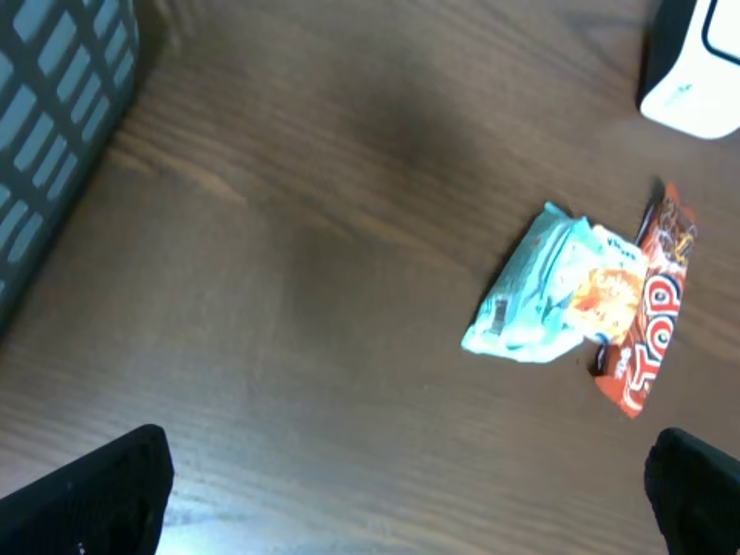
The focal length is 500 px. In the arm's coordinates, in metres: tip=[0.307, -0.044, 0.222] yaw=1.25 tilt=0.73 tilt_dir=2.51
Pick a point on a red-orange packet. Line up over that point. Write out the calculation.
Red-orange packet: pixel (629, 361)
Where the gripper would land: (304, 412)
Offset right in the picture: about 0.221 m
Offset up in the picture: about 0.036 m
Picture right, in the arm's axes = (cos(yaw), sin(yaw)) = (cos(1.25), sin(1.25)) = (0.315, 0.949)
Picture up, in the arm's axes = (-sin(yaw), cos(yaw)) = (-0.949, 0.315)
Move = offset right * picture right + offset up * picture up = 0.221 * (0.315, 0.949) + 0.036 * (-0.949, 0.315) = (0.035, 0.221) m
Goal = tip + move = (0.307, -0.044) + (0.035, 0.221) = (0.342, 0.177) m
Length of the move = sqrt(0.035^2 + 0.221^2) = 0.224 m
Lined up already (within 0.02 m)? 0.224 >= 0.02, so no
